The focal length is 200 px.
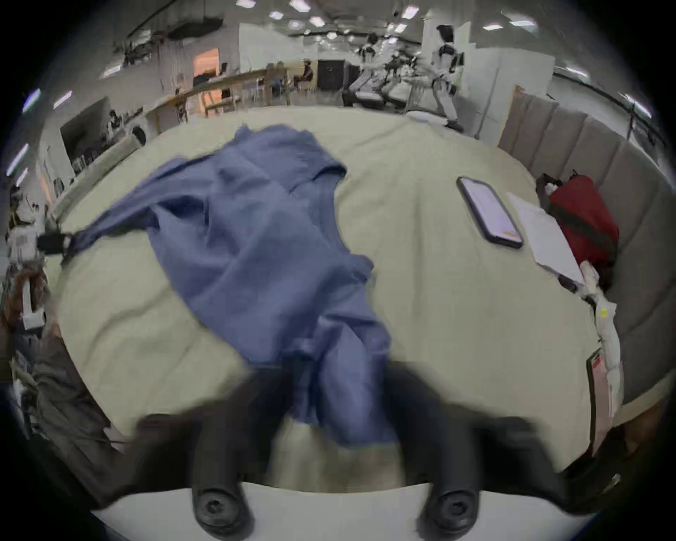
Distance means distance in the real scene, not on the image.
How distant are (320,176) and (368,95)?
3.614m

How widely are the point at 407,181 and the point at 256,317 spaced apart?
280mm

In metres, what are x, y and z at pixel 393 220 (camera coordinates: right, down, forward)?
(0.063, -0.058, 0.220)

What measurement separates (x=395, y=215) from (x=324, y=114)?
64.3 centimetres

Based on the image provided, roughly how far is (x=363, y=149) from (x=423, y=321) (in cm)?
34.9

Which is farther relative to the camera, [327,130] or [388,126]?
[388,126]

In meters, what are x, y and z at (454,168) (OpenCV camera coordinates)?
(0.246, -0.215, 0.340)

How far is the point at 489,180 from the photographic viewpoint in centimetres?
33.0

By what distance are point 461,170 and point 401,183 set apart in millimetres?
200

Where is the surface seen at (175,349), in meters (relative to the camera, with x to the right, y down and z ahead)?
(-0.133, 0.064, 0.119)

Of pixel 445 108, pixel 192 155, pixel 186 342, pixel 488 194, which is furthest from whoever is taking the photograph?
pixel 445 108

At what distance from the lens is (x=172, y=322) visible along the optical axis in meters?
0.131

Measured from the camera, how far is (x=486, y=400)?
0.356ft

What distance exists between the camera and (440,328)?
0.148 metres

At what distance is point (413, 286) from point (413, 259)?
3.2cm

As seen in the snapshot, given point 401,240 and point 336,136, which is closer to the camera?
point 401,240

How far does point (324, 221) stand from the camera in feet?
0.687

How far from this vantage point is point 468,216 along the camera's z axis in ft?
0.795

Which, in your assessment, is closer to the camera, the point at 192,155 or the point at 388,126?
the point at 192,155

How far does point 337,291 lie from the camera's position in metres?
0.156

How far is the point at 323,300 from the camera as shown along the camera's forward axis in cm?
15.1

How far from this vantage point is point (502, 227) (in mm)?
224

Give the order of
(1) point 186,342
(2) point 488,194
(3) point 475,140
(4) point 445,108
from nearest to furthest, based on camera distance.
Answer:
1. (1) point 186,342
2. (2) point 488,194
3. (3) point 475,140
4. (4) point 445,108
